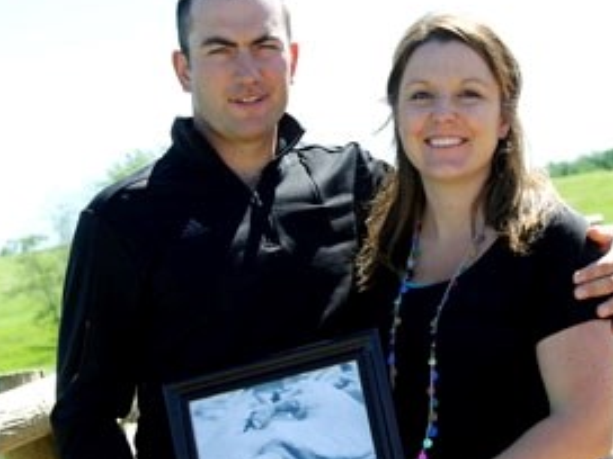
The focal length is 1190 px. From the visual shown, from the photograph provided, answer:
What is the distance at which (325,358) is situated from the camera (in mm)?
2257

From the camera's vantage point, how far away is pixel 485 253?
2.33 metres

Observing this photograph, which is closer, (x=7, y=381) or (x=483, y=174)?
(x=483, y=174)

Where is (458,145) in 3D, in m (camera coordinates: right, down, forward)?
(0.30, -0.17, 2.37)

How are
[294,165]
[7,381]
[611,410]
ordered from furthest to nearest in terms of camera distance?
1. [7,381]
2. [294,165]
3. [611,410]

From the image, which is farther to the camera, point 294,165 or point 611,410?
point 294,165

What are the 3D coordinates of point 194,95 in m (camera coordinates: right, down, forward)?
(-0.25, -0.30, 2.64)

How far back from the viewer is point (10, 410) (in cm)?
287

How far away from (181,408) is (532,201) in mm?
797

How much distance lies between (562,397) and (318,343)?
462mm

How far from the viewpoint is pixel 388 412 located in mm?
2235

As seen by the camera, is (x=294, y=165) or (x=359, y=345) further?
(x=294, y=165)

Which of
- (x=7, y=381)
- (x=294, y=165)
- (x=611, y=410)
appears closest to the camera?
(x=611, y=410)

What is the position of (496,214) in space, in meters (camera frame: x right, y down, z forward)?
(0.38, -0.03, 2.36)

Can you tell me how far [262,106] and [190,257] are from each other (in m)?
0.40

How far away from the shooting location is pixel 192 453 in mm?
2312

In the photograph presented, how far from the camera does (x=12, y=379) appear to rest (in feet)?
10.5

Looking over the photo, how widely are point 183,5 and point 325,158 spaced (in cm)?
47

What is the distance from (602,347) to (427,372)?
343 mm

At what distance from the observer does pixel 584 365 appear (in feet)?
7.13

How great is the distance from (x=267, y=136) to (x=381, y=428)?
75 cm

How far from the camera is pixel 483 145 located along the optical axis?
2375 mm

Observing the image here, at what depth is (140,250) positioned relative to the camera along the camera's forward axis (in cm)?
243
